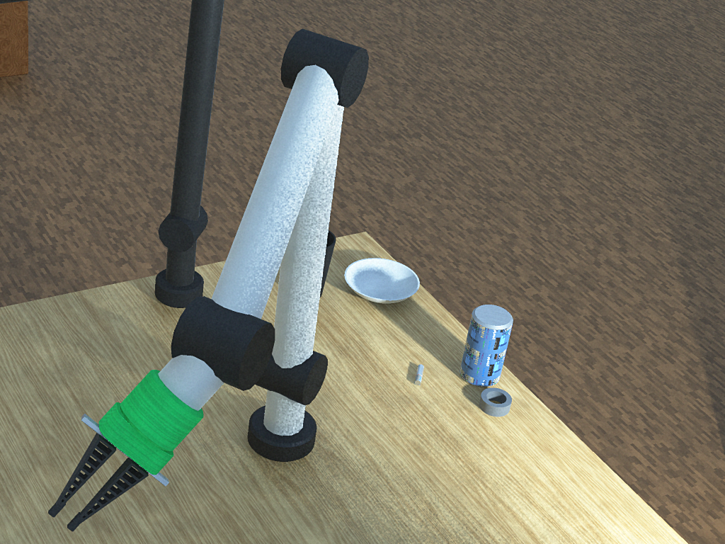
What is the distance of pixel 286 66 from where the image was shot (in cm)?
162.1

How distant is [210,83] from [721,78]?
4090 millimetres

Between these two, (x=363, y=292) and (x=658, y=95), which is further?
(x=658, y=95)

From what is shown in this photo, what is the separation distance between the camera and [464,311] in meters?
3.942

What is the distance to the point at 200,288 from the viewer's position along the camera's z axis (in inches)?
87.67

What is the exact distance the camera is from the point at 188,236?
214.6cm

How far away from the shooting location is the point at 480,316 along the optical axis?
2101 millimetres

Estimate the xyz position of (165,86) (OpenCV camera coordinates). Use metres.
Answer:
(-0.727, -0.683, 4.927)

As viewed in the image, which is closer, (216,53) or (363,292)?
(216,53)

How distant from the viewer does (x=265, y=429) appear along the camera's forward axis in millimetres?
1939

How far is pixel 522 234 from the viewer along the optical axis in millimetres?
4361

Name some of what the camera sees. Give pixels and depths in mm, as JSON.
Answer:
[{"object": "can", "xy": [486, 345], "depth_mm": 2101}, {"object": "bowl", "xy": [381, 280], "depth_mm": 2369}]

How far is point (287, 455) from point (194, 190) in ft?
1.529

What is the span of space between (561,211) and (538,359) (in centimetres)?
88.5

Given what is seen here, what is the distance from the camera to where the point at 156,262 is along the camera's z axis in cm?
394.7

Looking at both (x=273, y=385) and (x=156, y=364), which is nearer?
(x=273, y=385)

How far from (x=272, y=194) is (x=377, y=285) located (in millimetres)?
880

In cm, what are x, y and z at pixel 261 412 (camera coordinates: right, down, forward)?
(-14.9, 20.7, 197.0)
